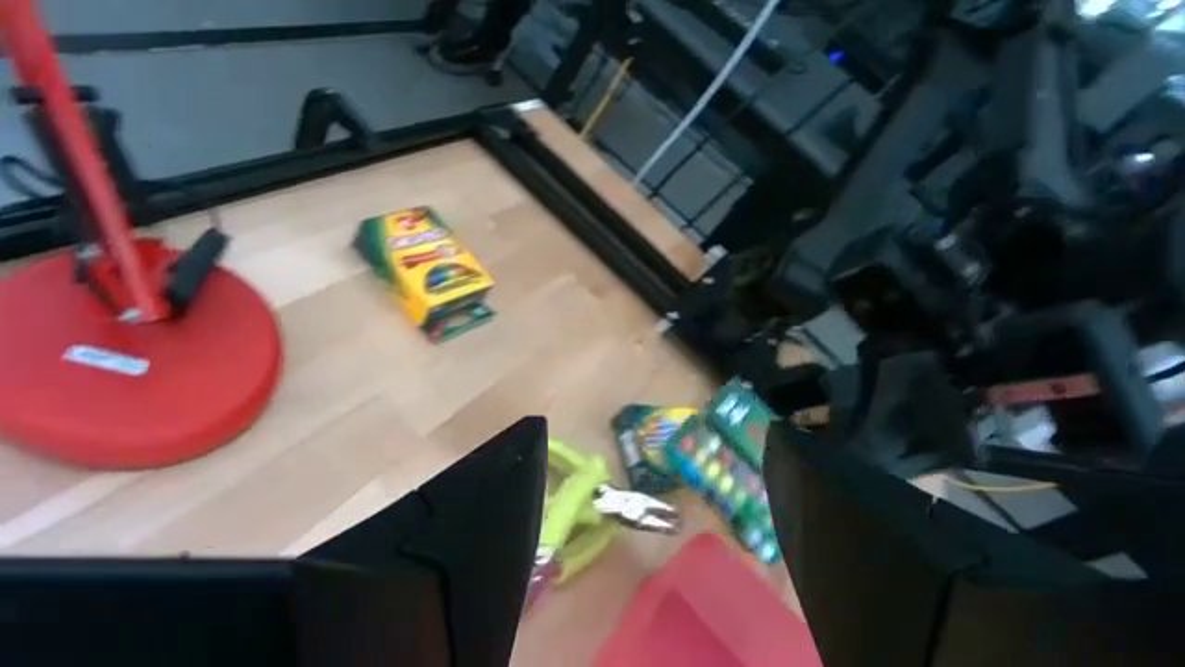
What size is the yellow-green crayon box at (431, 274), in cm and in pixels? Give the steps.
Actual size ≈ 11.9 cm
Edges: (382, 215), (473, 325)
Size in the image = sqrt((473 - 382)^2 + (325 - 215)^2) = 143 px
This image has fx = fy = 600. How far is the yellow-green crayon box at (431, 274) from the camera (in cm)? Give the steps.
Distance = focal length * actual size / size in the image = 600 * 11.9 / 143 = 49.9 cm
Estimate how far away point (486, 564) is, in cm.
7.0
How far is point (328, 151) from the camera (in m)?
0.538
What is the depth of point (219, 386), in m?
0.352
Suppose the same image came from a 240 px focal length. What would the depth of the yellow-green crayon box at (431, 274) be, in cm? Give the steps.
Distance = focal length * actual size / size in the image = 240 * 11.9 / 143 = 20.0 cm
